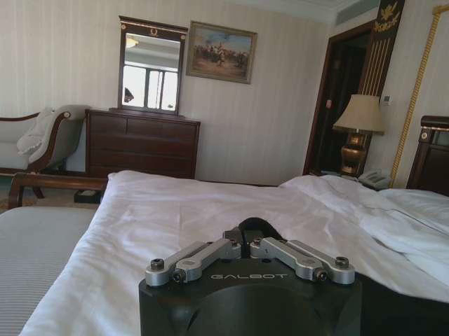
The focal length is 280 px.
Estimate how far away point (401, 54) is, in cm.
235.8
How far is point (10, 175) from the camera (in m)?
2.522
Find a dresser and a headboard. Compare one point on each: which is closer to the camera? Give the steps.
Dresser: at (133, 140), depth ≈ 290.9 cm
Headboard: at (429, 174), depth ≈ 197.3 cm
Depths: 197.3 < 290.9
Closer: headboard
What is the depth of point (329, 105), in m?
3.526
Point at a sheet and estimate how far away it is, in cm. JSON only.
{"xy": [150, 216], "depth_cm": 102.8}
